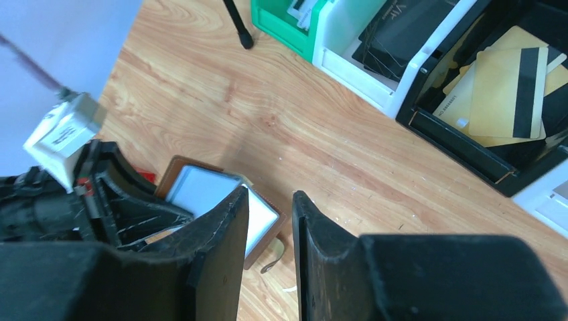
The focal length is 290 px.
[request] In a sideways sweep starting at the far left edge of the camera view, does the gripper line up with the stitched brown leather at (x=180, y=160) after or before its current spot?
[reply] before
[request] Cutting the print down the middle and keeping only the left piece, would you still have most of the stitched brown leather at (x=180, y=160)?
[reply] yes
